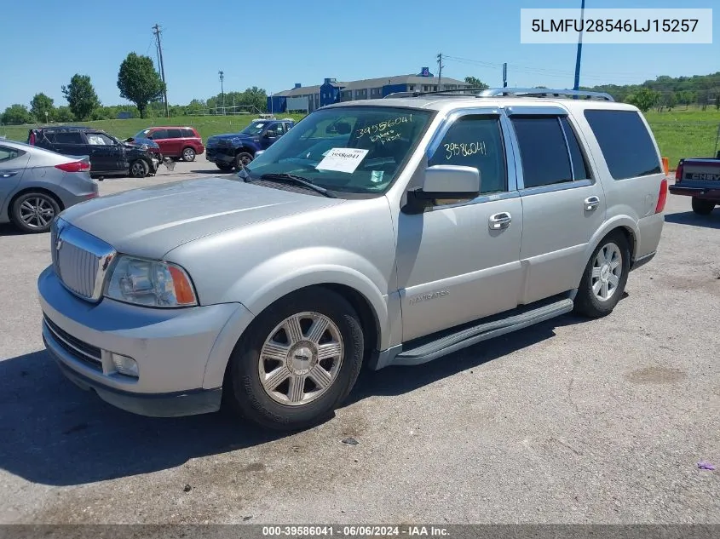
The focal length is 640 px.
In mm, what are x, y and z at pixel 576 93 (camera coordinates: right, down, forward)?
(1928, -1571, 5664)

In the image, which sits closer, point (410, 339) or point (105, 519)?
point (105, 519)

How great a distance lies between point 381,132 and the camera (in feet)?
14.3

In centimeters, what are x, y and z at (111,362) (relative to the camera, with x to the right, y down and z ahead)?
(-125, 47, 319)

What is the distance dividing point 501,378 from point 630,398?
84 cm

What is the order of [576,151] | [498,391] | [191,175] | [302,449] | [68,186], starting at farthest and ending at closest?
[191,175] > [68,186] > [576,151] > [498,391] > [302,449]

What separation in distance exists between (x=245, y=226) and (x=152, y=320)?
68 cm

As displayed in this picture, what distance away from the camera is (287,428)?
3.59m

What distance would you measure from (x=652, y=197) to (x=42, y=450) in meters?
5.32

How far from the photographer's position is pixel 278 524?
287 cm

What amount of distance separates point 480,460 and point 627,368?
73.4 inches

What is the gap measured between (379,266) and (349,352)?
0.54 meters

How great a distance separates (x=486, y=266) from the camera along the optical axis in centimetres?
436

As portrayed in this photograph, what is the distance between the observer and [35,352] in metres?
4.79

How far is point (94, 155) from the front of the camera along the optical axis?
18781 millimetres

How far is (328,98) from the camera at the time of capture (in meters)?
60.6

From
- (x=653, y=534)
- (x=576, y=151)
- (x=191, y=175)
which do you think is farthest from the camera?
(x=191, y=175)

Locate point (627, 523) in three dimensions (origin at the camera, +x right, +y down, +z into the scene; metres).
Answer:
(1.22, 1.16, 2.91)

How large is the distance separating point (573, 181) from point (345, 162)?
6.55 ft

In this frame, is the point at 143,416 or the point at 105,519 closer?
the point at 105,519

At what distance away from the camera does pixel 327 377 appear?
370cm

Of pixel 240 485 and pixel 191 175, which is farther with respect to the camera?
pixel 191 175

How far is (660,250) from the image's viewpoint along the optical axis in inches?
344
